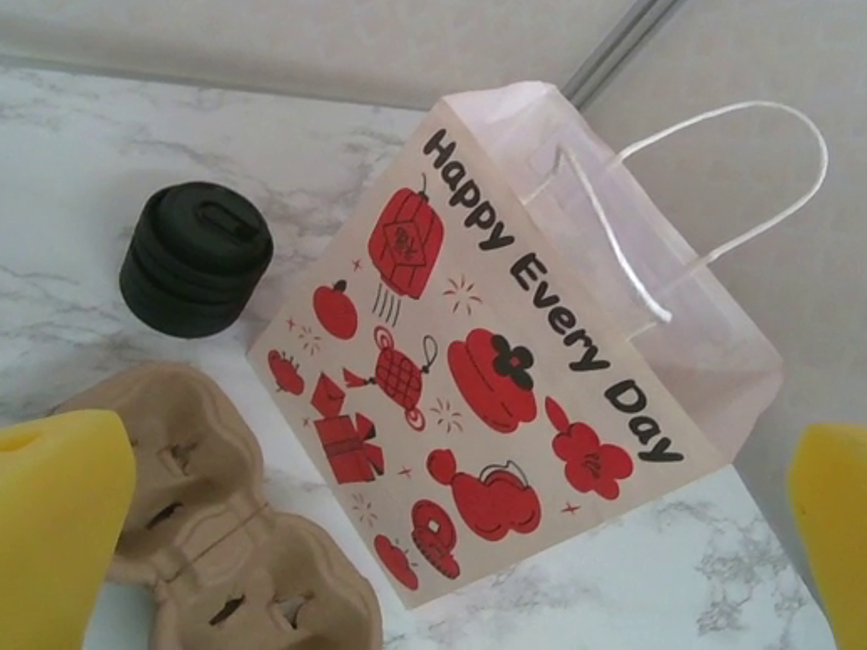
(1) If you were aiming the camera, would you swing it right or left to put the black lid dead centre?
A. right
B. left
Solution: B
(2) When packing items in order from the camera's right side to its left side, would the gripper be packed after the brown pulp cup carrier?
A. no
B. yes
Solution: A
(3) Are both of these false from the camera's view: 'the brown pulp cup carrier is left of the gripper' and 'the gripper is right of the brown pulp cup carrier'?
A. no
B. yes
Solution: A
